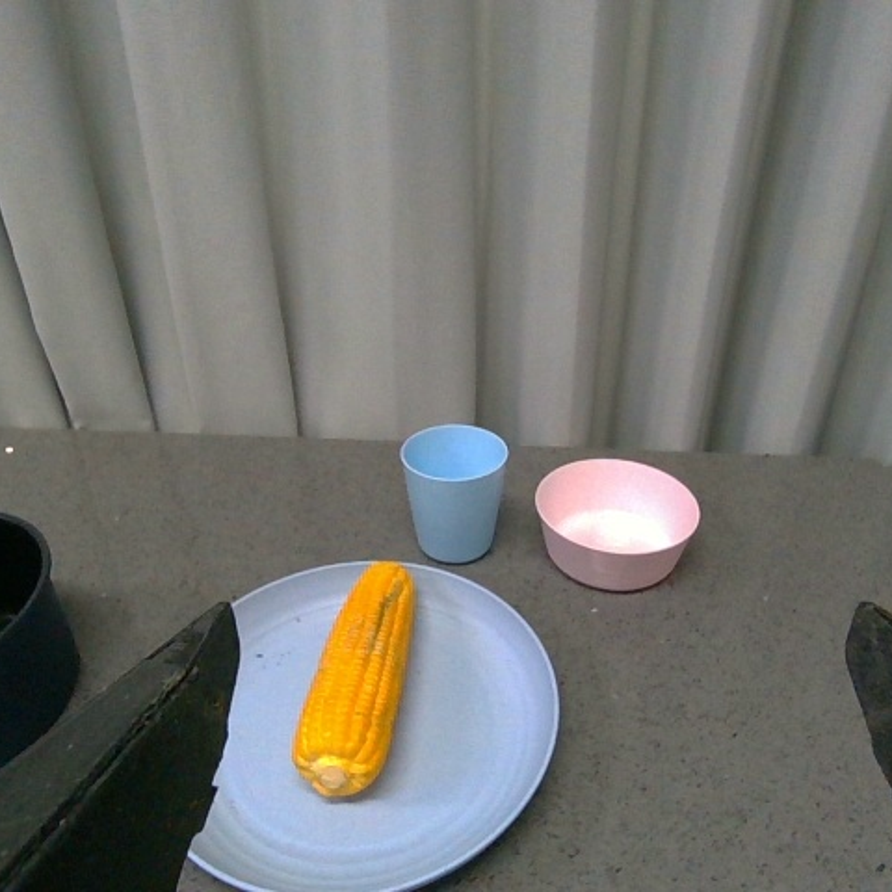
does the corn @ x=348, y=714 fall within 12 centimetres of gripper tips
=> no
